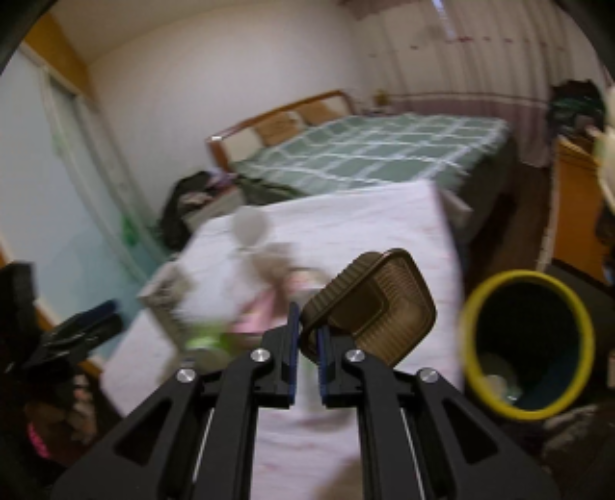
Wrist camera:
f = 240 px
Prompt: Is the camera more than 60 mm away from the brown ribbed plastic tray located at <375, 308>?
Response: Yes

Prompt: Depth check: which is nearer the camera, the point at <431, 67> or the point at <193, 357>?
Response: the point at <193, 357>

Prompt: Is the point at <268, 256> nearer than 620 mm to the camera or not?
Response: Yes

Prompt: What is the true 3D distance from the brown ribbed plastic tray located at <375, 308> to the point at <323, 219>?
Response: approx 385 mm

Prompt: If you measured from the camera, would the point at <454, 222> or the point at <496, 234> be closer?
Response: Closer: the point at <454, 222>

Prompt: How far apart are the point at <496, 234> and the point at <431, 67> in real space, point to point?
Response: It's about 2277 mm.

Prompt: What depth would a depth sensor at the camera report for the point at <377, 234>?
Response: 394 mm from the camera.

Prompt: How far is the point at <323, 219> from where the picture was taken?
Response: 488 mm.

